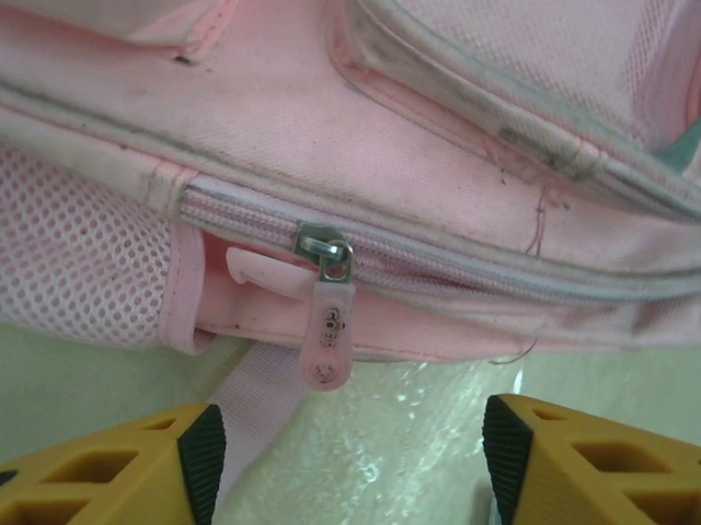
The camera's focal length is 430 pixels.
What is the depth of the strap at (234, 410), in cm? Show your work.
Physical size ≈ 2.6 cm
Edges: (214, 394), (271, 440)
Apparent size = √((271 − 214)² + (440 − 394)²) = 73 px
Depth = focal length × physical size / apparent size = 430 × 2.6 / 73 = 15.3 cm
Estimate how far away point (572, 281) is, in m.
0.11
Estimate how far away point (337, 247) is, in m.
0.10
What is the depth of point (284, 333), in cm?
13.3
